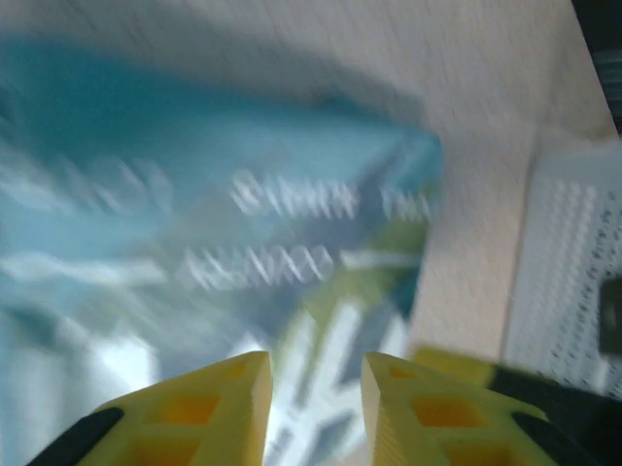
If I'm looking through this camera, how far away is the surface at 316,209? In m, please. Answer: 0.176 metres
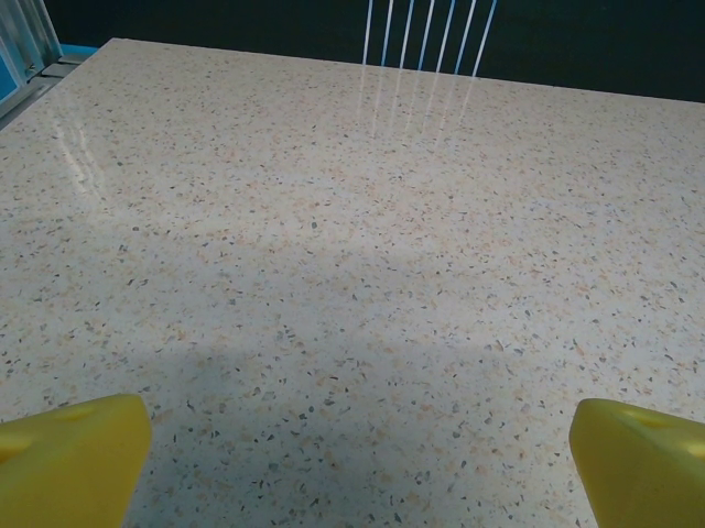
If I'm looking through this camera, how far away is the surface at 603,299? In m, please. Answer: 0.232 metres
